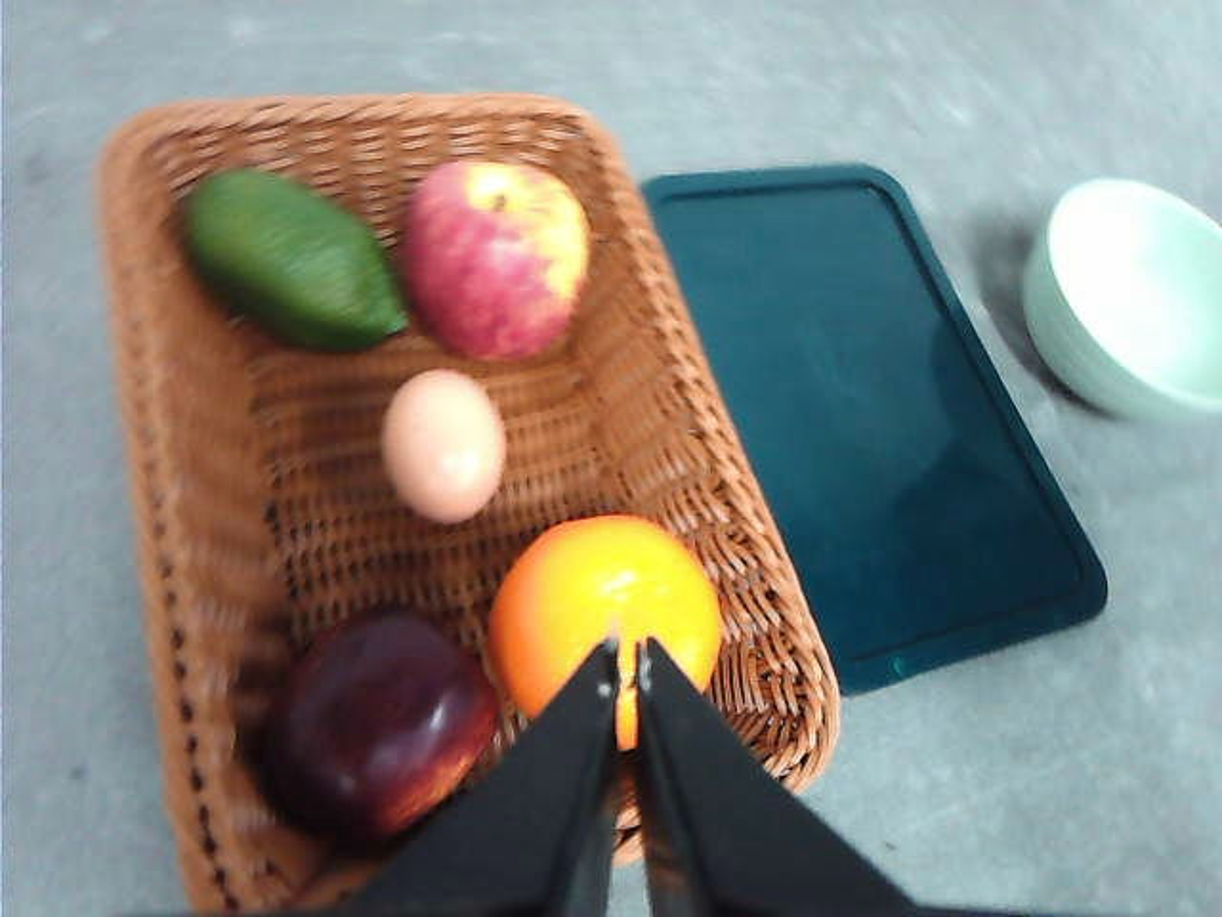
How far does the red apple located at <493, 256> lie from the point of view of this shot? Tell me briefly.
Looks like 0.314 m.

Determine the physical width of the egg located at <443, 430>. Tell me briefly.
Looks like 0.043 m.

The basket located at <273, 530> from the orange located at <600, 577>, distance? Tell me briefly.
Just about 0.129 m.

Let me know the depth of the green avocado-like fruit located at <281, 253>. Tell me briefly.
Roughly 0.311 m from the viewpoint.

What's the range from the camera to the basket located at <273, 530>? Tell me briefly.
Roughly 0.319 m from the viewpoint.

